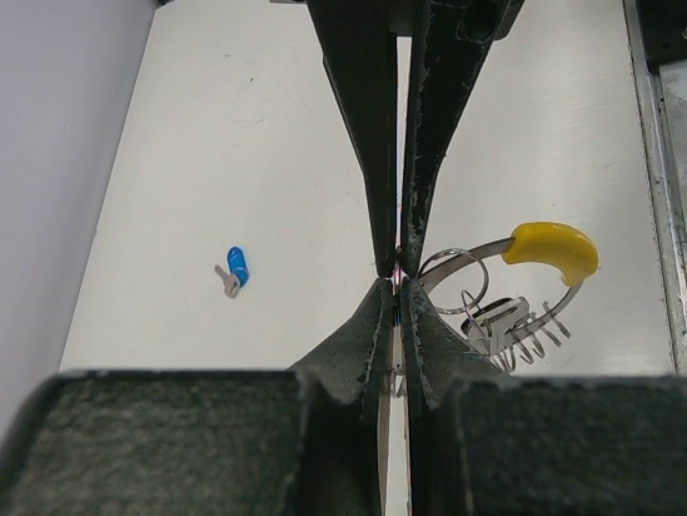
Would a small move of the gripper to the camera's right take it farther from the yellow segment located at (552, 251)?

no

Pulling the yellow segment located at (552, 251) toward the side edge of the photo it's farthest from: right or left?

left

